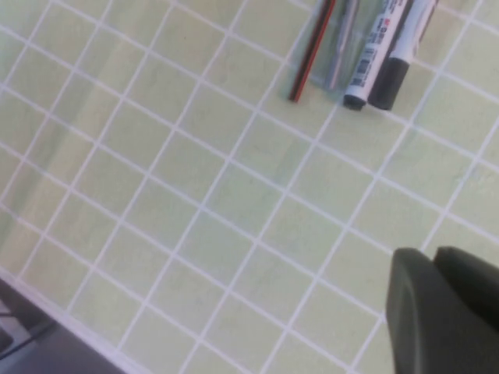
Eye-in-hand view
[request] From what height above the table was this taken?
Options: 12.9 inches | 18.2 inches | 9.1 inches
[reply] 12.9 inches
